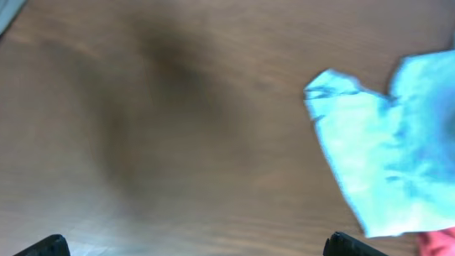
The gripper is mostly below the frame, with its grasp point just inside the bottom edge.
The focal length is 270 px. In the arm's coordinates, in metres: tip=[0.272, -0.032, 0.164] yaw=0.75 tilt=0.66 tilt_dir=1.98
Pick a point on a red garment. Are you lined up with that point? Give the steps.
Red garment: at (441, 242)
Going straight down, the gripper lands at: (149, 213)
Offset right in the image ≈ 0.345 m
Offset up in the image ≈ -0.034 m
Image right, in the arm's axes = (cos(yaw), sin(yaw)) = (cos(0.75), sin(0.75)) = (0.732, 0.682)
Image up, in the arm's axes = (-sin(yaw), cos(yaw)) = (-0.682, 0.732)
Move = offset right × image right + offset up × image up = 0.345 × (0.732, 0.682) + (-0.034) × (-0.682, 0.732) = (0.276, 0.210) m
Target = tip + move = (0.272, -0.032) + (0.276, 0.210) = (0.548, 0.178) m
Distance to move = √(0.276² + 0.210²) = 0.347 m
Lined up (within 0.02 m)? 0.347 ≥ 0.02, so no
